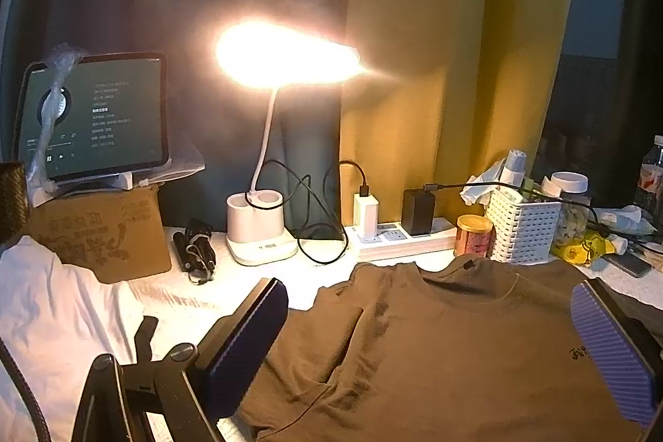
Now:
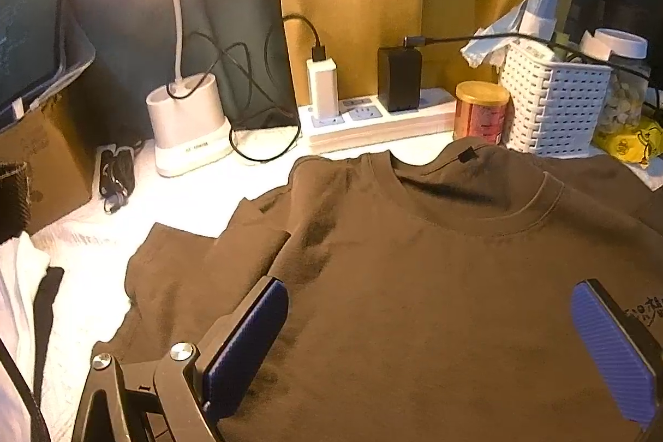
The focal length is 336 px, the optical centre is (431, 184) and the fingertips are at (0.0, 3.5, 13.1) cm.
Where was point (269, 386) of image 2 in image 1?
[365, 392]
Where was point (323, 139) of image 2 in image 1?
[368, 252]
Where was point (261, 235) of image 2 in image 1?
[345, 309]
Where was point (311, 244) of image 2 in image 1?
[378, 315]
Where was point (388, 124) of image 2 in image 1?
[411, 244]
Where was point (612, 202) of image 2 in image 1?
[561, 290]
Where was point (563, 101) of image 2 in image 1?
[529, 227]
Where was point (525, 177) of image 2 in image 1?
[504, 277]
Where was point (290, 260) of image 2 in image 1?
[368, 324]
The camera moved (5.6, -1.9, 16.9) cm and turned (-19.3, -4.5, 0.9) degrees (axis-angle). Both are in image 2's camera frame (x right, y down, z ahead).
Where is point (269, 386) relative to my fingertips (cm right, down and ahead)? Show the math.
In image 1: (365, 392)
Lens distortion: too large to triangulate
Depth by eye ≈ 14.8 cm
Right of the camera ≈ -9.2 cm
Down from the camera ≈ 11.4 cm
Offset = (right, down, depth) - fingertips = (-9.2, 11.4, 14.8) - (0.0, 3.5, 13.1) = (-9.2, 7.9, 1.7) cm
Is that point where the fingertips would close? no
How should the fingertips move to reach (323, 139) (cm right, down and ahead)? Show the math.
In image 1: (368, 252)
Lens distortion: small
With the camera's turn undone = (368, 252) rotated by (19.3, 4.5, -0.9) degrees = (396, 138)
Disparity in x = 396 - 323 = 73 px
Pixels from centre = 396 - 431 = -35 px
Depth = (focal length · move right - pixels from centre · move ahead) / disparity = (336 · 5.6 - (-35) · 16.9) / 73 = (1881.6 - (-591.5)) / 73 = 2473.1 / 73 = 33.9 cm
Right of the camera ≈ -11.4 cm
Down from the camera ≈ -4.7 cm
Offset = (right, down, depth) - fingertips = (-11.4, -4.7, 33.9) - (0.0, 3.5, 13.1) = (-11.4, -8.2, 20.8) cm
Is that point where the fingertips would close? no
